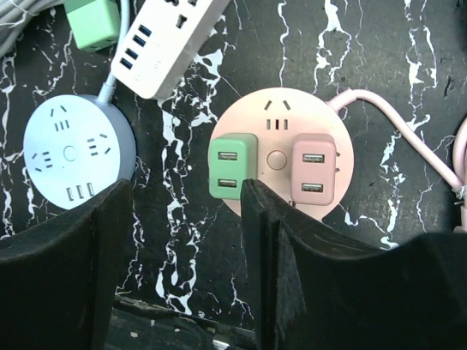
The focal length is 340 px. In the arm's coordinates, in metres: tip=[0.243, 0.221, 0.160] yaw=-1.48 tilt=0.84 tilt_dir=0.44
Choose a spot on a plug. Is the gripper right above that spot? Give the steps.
Plug: at (233, 152)
Where the gripper would land: (228, 162)
Gap right in the picture ≈ 0.003 m
Gap up in the picture ≈ 0.007 m
Picture right, in the arm's axes = (cos(yaw), sin(yaw)) = (cos(-1.48), sin(-1.48)) = (0.091, -0.996)
Picture up, in the arm's axes = (-sin(yaw), cos(yaw)) = (0.996, 0.091)
Move = gap right × picture right + gap up × picture up = 0.003 × (0.091, -0.996) + 0.007 × (0.996, 0.091) = (0.007, -0.002) m
Target = tip + move = (0.243, 0.221) + (0.007, -0.002) = (0.250, 0.219) m
Length of the move = √(0.007² + (-0.002)²) = 0.007 m
Lined up (within 0.02 m)? 0.007 < 0.02, so yes
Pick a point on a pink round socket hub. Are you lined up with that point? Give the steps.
Pink round socket hub: at (277, 114)
Where the gripper would land: (228, 162)
Gap right in the picture ≈ 0.024 m
Gap up in the picture ≈ 0.031 m
Picture right, in the arm's axes = (cos(yaw), sin(yaw)) = (cos(-1.48), sin(-1.48)) = (0.091, -0.996)
Picture up, in the arm's axes = (-sin(yaw), cos(yaw)) = (0.996, 0.091)
Move = gap right × picture right + gap up × picture up = 0.024 × (0.091, -0.996) + 0.031 × (0.996, 0.091) = (0.033, -0.021) m
Target = tip + move = (0.243, 0.221) + (0.033, -0.021) = (0.276, 0.200) m
Length of the move = √(0.033² + (-0.021)²) = 0.039 m
Lined up (within 0.02 m)? 0.039 ≥ 0.02, so no
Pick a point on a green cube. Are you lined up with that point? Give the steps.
Green cube: at (92, 11)
Where the gripper would land: (228, 162)
Gap right in the picture ≈ -0.133 m
Gap up in the picture ≈ 0.119 m
Picture right, in the arm's axes = (cos(yaw), sin(yaw)) = (cos(-1.48), sin(-1.48)) = (0.091, -0.996)
Picture up, in the arm's axes = (-sin(yaw), cos(yaw)) = (0.996, 0.091)
Move = gap right × picture right + gap up × picture up = -0.133 × (0.091, -0.996) + 0.119 × (0.996, 0.091) = (0.106, 0.143) m
Target = tip + move = (0.243, 0.221) + (0.106, 0.143) = (0.349, 0.364) m
Length of the move = √(0.106² + 0.143²) = 0.178 m
Lined up (within 0.02 m)? 0.178 ≥ 0.02, so no
